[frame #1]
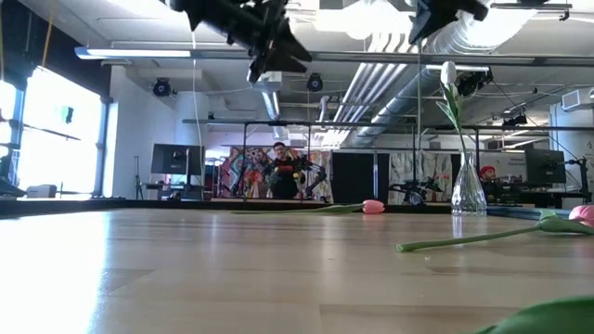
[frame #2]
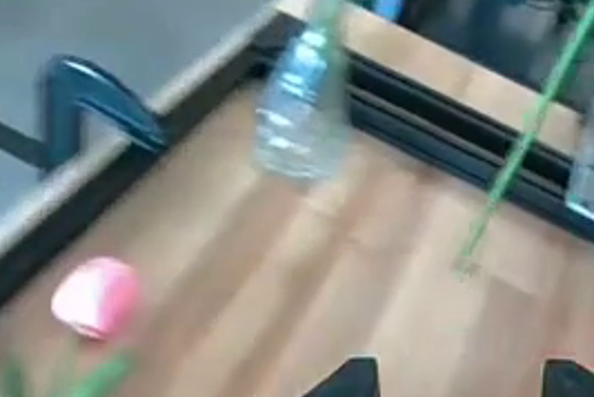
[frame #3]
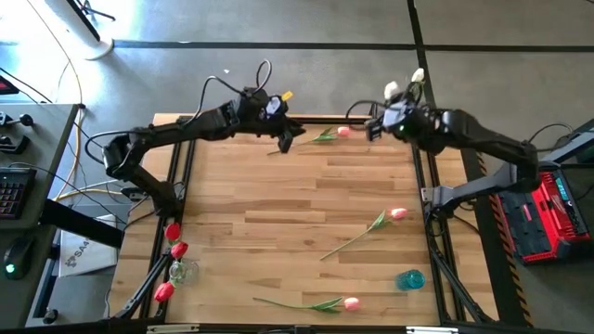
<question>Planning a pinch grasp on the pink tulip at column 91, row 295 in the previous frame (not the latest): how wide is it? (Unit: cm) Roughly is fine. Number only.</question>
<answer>4</answer>
